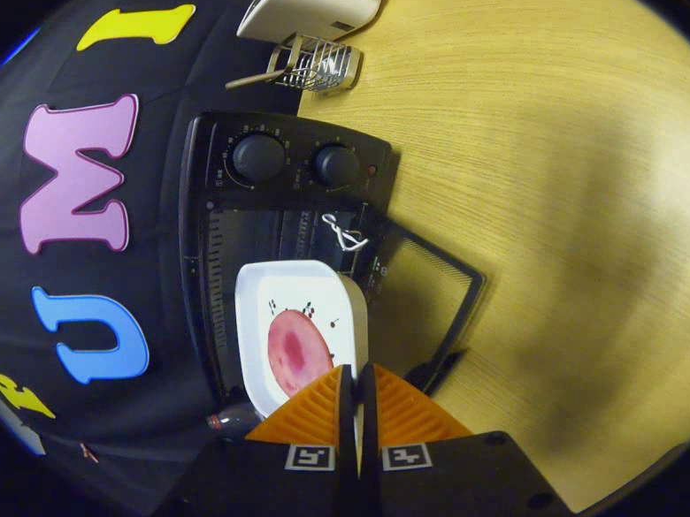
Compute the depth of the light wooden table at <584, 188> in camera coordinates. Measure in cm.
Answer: 13.6
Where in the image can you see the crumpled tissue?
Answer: crumpled tissue not visible
